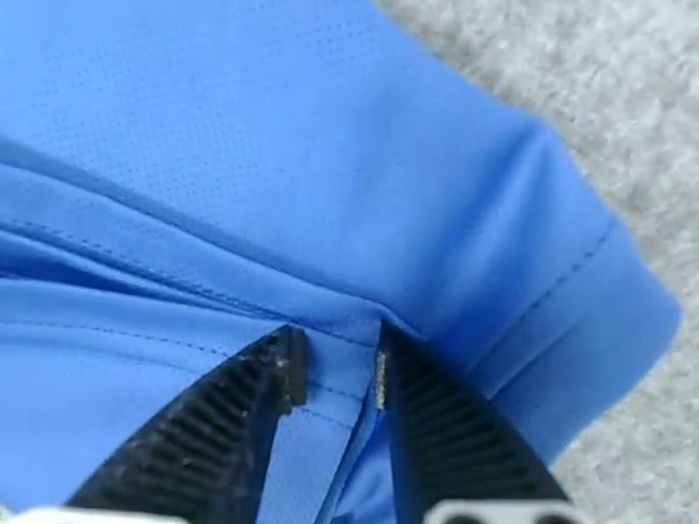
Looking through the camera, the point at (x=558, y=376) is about 5.0 inches away.
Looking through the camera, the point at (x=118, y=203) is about 4.6 inches away.
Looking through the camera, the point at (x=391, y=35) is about 3.8 inches away.
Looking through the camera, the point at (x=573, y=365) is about 4.9 inches away.
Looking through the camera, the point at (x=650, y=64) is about 4.0 inches away.
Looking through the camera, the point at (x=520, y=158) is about 4.2 inches away.
